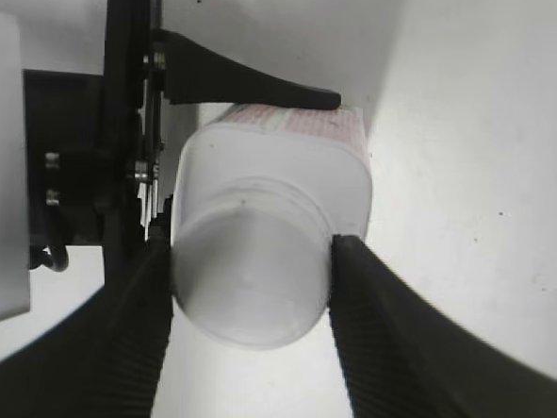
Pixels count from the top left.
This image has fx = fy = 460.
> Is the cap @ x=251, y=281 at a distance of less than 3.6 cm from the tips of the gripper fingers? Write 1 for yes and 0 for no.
1
